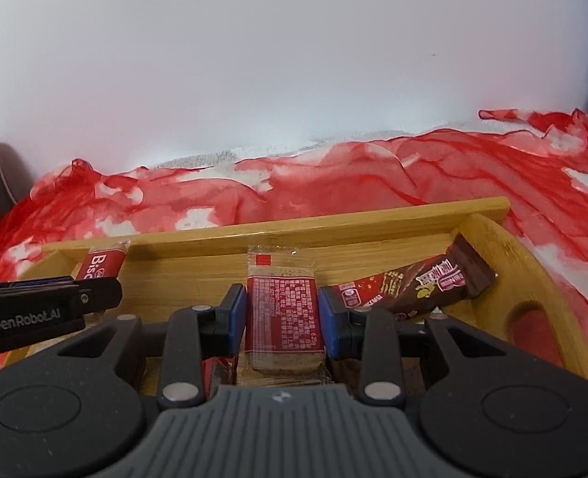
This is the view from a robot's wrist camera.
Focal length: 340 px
How far is point <264, 18> to point <415, 69>?
A: 28 centimetres B: 19 centimetres
Answer: B
which one is more distant point <228, 95> or point <264, 18>
A: point <264, 18> B: point <228, 95>
Answer: B
Which of point <413, 347> and point <327, 68> is at the front, depth-wise?
A: point <413, 347> B: point <327, 68>
Answer: A
I'd like the distance from the camera to point <415, 69>.
A: 65 centimetres B: 36 centimetres C: 19 centimetres
Answer: B
what is distance of point <99, 79> to the camera
A: 17 centimetres B: 38 centimetres C: 82 centimetres
Answer: B
i need the depth for point <311, 50>
A: 24 centimetres B: 35 centimetres C: 17 centimetres
Answer: B
Roughly how far is point <311, 50> from point <228, 95> in the actual scene?
A: 8 centimetres B: 12 centimetres
Answer: B
